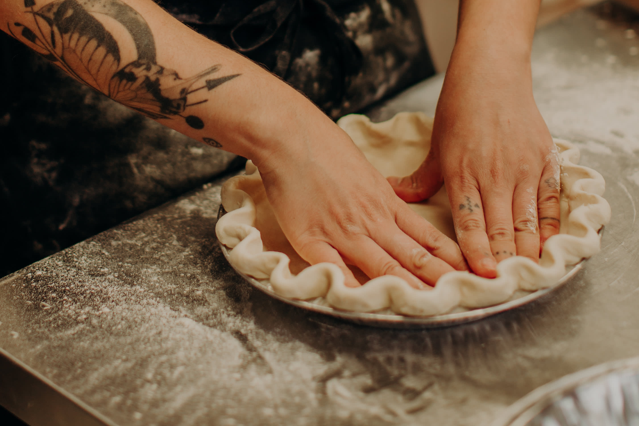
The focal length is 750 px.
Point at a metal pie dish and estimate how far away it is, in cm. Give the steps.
Location: (405, 320)
Opposite edges: (228, 261), (569, 281)
Size in pixels = √((569 - 228)² + (281 - 261)²) = 342 px
Real size ≈ 22.3 cm
Depth = focal length · real size / size in pixels = 750 · 22.3 / 342 = 48.9 cm
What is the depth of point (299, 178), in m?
0.57
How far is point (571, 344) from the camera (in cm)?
49.6
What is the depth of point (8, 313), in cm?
56.4
